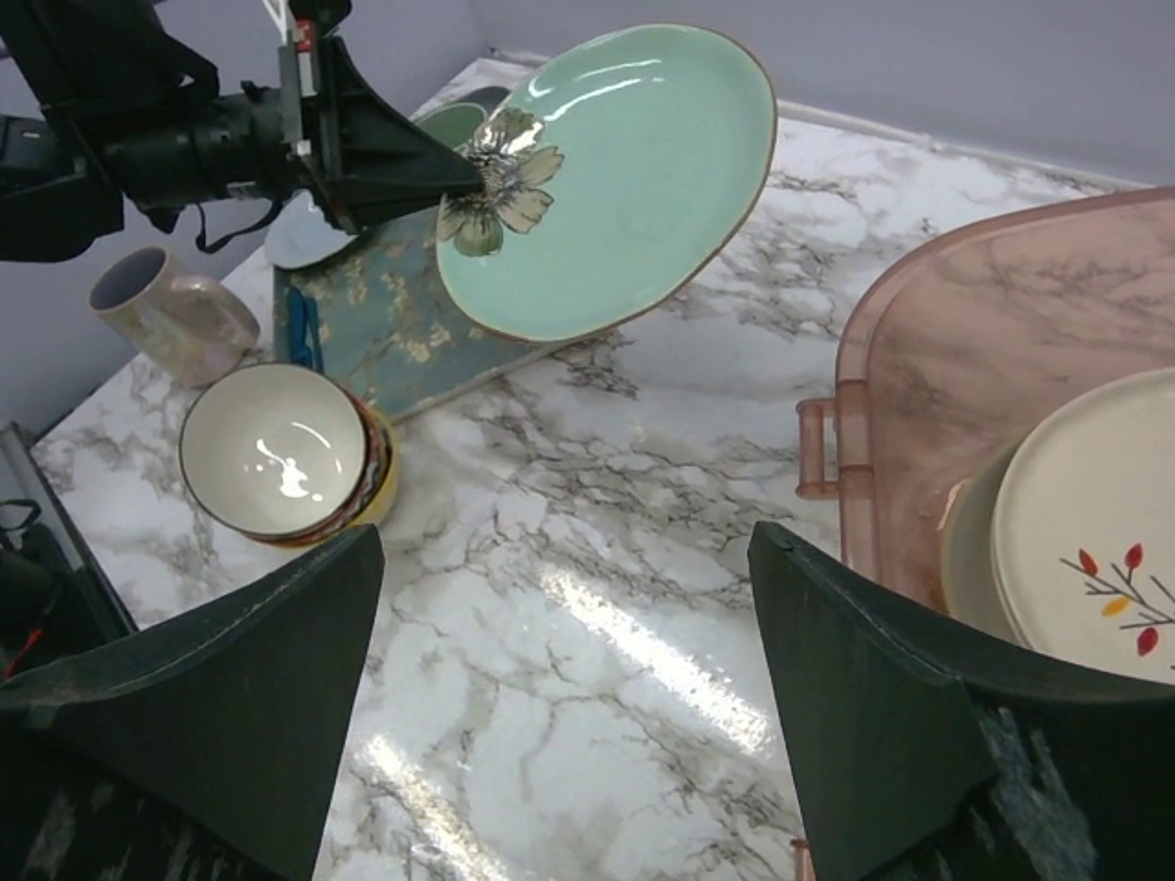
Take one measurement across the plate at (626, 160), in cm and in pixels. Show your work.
Physical span ≈ 18.9 cm
Edge pixels: (465, 312), (745, 50)
Span in the image = √((745 − 465)² + (312 − 50)²) = 383 px
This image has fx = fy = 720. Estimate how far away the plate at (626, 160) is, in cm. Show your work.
Distance from the camera = focal length × physical span ÷ span in the image = 720 × 18.9 ÷ 383 = 35.5 cm
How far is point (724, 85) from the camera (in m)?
0.353
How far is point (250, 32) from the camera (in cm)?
77.0
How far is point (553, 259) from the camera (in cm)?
38.2
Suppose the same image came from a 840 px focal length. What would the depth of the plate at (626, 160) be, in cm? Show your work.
Distance from the camera = focal length × physical span ÷ span in the image = 840 × 18.9 ÷ 383 = 41.5 cm
